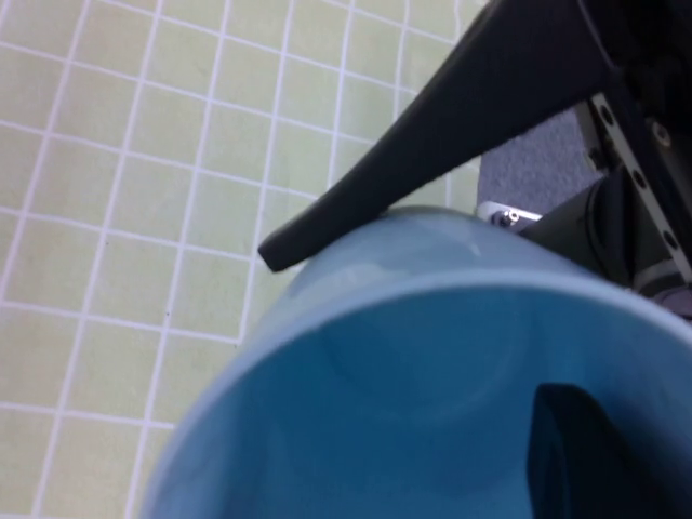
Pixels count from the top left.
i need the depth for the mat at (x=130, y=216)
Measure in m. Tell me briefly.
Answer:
The distance between the lens and the mat at (x=130, y=216) is 0.325 m.
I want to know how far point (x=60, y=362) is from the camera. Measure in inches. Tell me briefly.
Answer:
The range from the camera to point (x=60, y=362) is 11.7 in.
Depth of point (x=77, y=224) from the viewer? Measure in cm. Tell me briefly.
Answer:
The camera sees point (x=77, y=224) at a depth of 31.6 cm.
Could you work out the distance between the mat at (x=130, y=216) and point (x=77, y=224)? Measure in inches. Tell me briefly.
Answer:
A string stretched from the mat at (x=130, y=216) to point (x=77, y=224) would measure 1.0 in.
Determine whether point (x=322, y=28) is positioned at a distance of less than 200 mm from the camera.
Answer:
No.
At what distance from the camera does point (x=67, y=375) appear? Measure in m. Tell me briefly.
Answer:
The depth of point (x=67, y=375) is 0.296 m.
